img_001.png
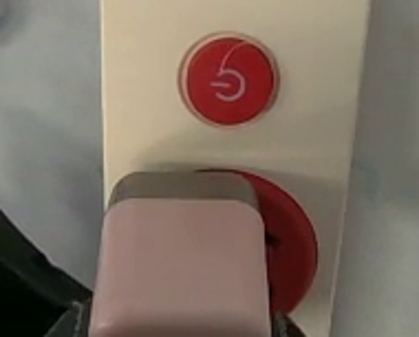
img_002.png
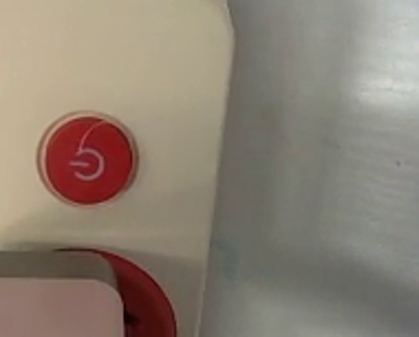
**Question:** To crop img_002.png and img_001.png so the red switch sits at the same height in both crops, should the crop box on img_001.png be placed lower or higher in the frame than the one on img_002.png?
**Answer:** higher

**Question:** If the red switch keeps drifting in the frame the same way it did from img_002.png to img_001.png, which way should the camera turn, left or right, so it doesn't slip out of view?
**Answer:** right

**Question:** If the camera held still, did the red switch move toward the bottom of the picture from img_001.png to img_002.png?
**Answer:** yes

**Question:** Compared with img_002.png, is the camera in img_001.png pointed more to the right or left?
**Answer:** left

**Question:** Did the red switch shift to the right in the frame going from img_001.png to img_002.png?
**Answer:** no

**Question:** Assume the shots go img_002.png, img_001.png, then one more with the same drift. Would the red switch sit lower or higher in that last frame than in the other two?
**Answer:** higher

